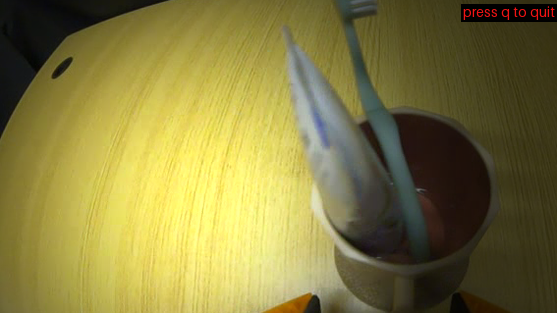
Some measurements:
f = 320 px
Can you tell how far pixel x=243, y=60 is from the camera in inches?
12.6
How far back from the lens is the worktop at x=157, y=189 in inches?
10.5
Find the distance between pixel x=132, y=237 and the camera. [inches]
9.8
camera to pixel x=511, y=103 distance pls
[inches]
8.2
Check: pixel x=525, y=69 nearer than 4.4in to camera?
no
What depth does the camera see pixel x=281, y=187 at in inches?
9.2
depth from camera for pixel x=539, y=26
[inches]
9.7
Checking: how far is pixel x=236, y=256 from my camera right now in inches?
8.6
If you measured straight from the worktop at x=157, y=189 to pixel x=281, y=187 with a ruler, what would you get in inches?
4.6
